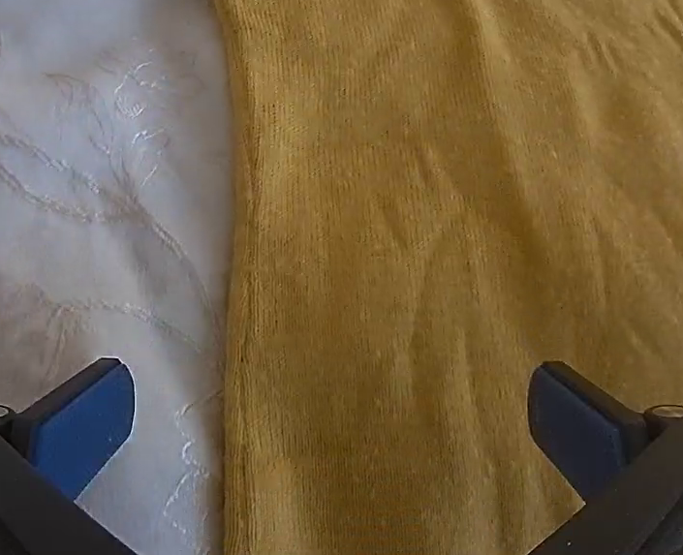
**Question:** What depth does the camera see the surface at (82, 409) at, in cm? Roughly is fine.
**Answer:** 11 cm

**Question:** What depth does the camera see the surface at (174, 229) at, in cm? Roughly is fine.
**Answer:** 18 cm

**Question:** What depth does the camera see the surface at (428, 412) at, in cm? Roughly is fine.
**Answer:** 17 cm

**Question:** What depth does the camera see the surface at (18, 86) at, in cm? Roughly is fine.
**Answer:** 18 cm

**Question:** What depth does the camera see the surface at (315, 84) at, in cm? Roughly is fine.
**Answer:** 20 cm

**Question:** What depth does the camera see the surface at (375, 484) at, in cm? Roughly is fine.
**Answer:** 16 cm

